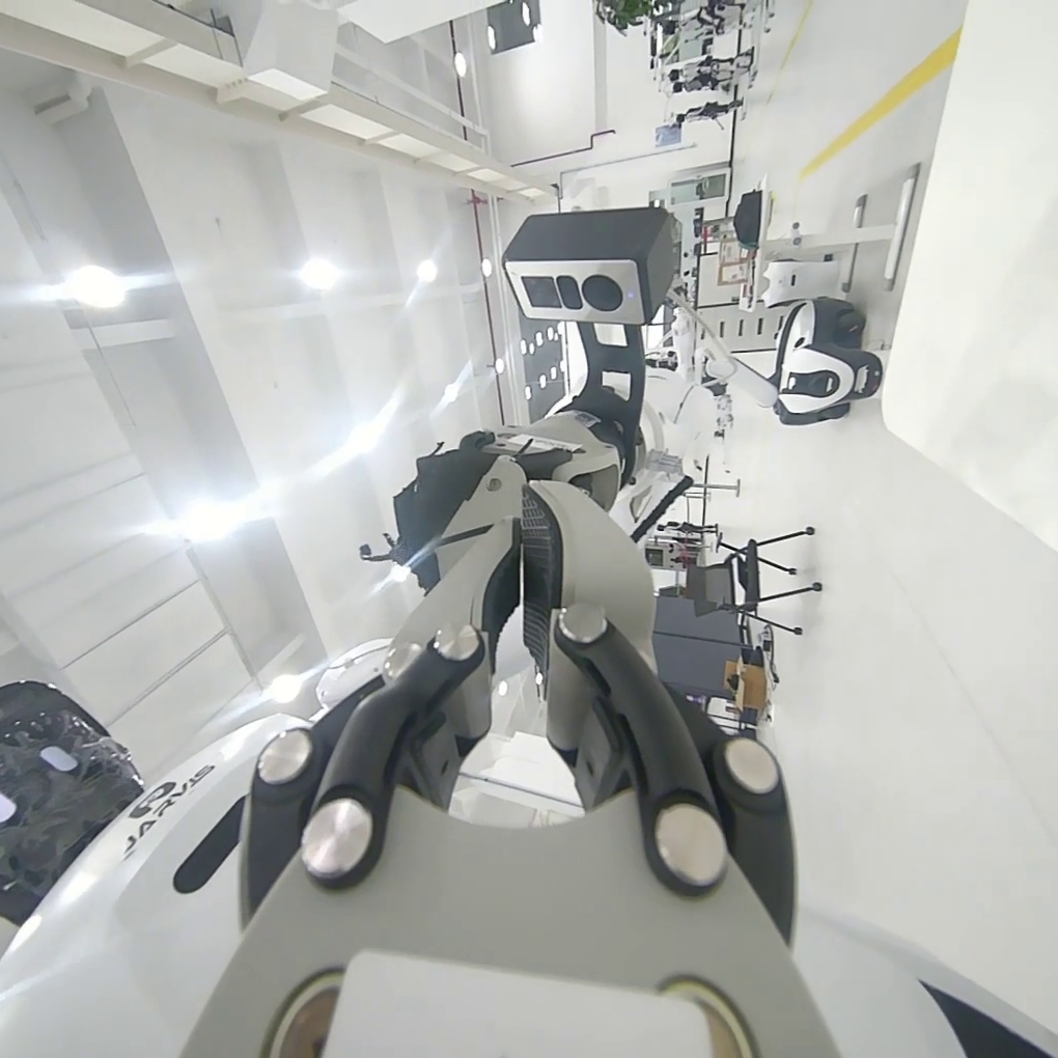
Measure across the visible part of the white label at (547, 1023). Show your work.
Physical size ≈ 3.8 cm
Edge pixels: (333, 1023), (705, 1023)
Size in pixels = 705 - 333 = 372 px
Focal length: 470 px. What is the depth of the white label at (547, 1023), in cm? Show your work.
Distance from the camera = focal length × physical size / size in pixels = 470 × 3.8 / 372 = 4.8 cm
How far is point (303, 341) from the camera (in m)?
3.82
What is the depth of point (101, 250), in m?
2.98
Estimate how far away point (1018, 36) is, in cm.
31.8
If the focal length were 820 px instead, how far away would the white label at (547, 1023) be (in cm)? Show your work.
Distance from the camera = focal length × physical size / size in pixels = 820 × 3.8 / 372 = 8.4 cm
